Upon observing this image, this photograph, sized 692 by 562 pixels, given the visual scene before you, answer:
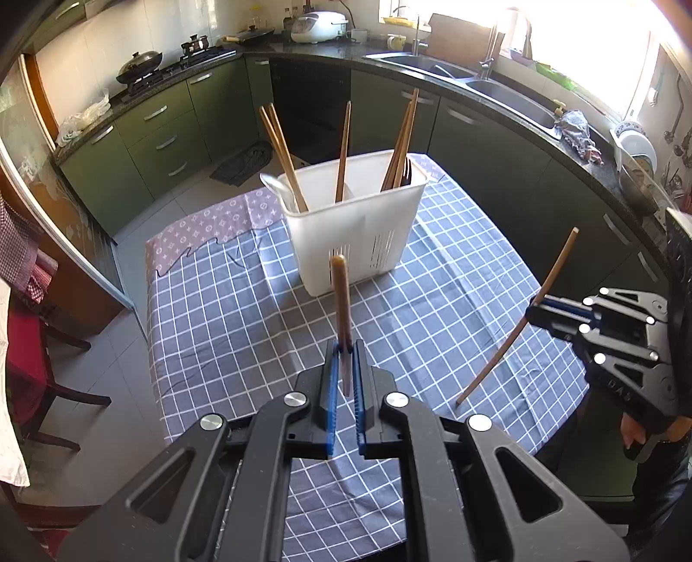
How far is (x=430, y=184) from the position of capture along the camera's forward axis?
0.476 metres

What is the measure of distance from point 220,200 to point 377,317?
1514 millimetres

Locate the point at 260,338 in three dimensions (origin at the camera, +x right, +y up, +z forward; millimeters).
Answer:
(-106, -70, 322)

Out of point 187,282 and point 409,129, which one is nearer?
point 409,129

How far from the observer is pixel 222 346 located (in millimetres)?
315

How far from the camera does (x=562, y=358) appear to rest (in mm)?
300

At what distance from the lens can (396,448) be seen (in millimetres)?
68

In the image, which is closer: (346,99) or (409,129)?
(409,129)

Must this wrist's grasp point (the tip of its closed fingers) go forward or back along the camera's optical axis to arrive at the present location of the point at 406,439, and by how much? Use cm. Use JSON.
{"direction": "back", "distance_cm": 6.5}

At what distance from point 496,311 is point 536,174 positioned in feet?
1.924

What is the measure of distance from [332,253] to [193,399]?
253mm

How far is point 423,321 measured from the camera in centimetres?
33.5

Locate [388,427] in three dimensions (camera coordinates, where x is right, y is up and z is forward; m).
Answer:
(0.014, -0.045, 0.073)

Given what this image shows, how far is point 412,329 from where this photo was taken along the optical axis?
33.0 centimetres

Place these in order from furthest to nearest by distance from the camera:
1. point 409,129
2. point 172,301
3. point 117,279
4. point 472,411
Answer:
point 117,279 > point 172,301 > point 472,411 > point 409,129

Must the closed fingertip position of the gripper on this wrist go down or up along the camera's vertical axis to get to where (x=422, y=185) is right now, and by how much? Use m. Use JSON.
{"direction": "up", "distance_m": 0.129}

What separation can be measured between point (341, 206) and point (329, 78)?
108.5 centimetres

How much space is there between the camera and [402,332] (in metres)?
0.328

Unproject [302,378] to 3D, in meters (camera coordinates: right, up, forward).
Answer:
(-0.015, -0.036, 0.094)

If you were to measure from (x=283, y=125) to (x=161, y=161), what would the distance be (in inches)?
31.90

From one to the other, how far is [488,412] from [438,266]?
0.220 metres

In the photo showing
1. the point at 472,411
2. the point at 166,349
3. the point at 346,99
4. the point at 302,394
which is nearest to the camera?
the point at 302,394

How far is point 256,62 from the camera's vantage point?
1100 mm

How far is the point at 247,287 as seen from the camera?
0.358m

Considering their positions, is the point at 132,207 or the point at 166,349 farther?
the point at 132,207

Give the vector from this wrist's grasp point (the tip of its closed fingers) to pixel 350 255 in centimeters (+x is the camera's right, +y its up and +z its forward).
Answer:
(0.8, 6.6, 16.5)

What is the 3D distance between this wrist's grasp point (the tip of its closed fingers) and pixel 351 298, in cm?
22.2
